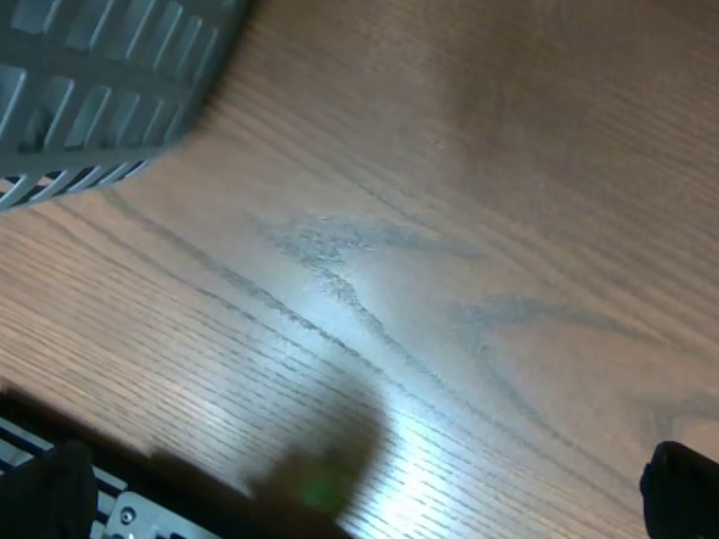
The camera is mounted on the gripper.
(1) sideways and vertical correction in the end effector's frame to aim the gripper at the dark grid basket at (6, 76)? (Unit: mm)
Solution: left 97mm and up 53mm
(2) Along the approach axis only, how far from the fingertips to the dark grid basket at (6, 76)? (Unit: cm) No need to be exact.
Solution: approximately 9cm
